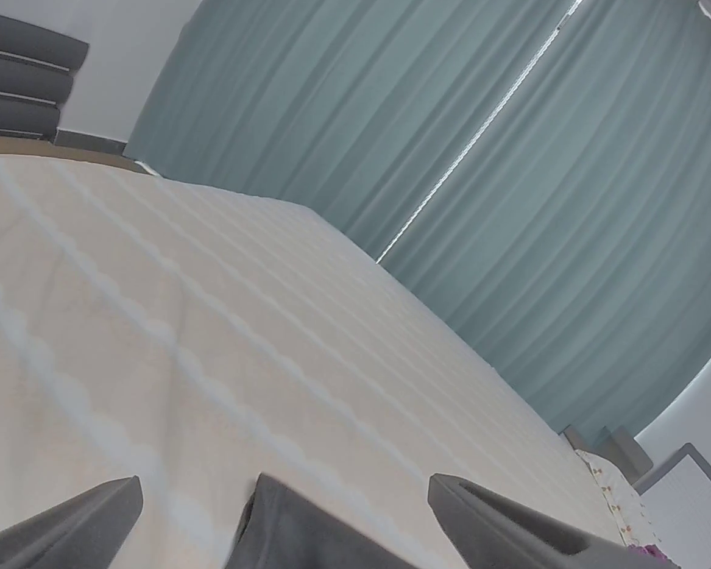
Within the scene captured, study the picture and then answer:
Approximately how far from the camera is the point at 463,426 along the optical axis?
1.415ft

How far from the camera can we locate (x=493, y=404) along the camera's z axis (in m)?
0.679

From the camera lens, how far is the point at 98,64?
1.215 metres

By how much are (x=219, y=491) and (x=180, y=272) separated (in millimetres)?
199

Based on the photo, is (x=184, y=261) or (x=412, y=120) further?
(x=412, y=120)

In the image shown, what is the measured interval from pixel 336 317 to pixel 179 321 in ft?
0.808

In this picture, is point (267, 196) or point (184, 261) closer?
point (184, 261)

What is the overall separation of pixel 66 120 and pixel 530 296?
2.596 metres

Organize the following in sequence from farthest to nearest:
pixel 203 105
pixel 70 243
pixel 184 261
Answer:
pixel 203 105, pixel 184 261, pixel 70 243

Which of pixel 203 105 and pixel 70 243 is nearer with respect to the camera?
pixel 70 243

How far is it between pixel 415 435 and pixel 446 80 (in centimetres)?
148.8

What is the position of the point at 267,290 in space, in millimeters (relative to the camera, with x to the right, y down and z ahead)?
(-99, 6, 347)

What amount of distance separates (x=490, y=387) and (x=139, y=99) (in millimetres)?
2339

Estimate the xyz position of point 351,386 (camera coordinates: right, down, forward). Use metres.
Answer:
(-0.002, 0.099, 0.301)

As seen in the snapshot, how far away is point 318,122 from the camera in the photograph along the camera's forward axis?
1.420 m

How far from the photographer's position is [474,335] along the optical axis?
1.434 meters

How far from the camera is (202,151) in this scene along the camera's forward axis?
60.75 inches

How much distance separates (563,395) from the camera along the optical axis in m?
1.432

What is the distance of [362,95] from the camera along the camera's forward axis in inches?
53.91

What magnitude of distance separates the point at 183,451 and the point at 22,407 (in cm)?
8.0

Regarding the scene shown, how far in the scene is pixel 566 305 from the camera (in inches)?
53.84

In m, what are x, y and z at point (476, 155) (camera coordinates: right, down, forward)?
(0.527, -0.553, 1.328)

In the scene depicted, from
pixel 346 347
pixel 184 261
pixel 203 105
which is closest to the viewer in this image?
pixel 184 261
